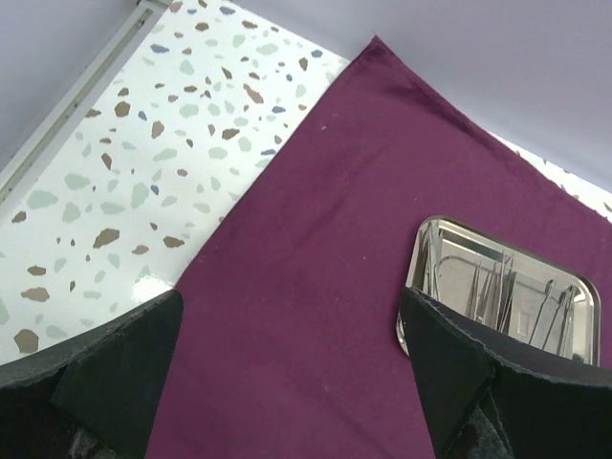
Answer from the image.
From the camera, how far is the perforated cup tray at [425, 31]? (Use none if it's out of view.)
none
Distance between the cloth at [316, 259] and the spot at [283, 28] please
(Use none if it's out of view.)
30.6 cm
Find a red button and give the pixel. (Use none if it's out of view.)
none
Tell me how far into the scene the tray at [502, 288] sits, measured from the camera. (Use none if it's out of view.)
42.3 cm
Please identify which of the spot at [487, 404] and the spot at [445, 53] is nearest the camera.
the spot at [487, 404]
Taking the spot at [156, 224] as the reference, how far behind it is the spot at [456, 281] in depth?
5.7 cm
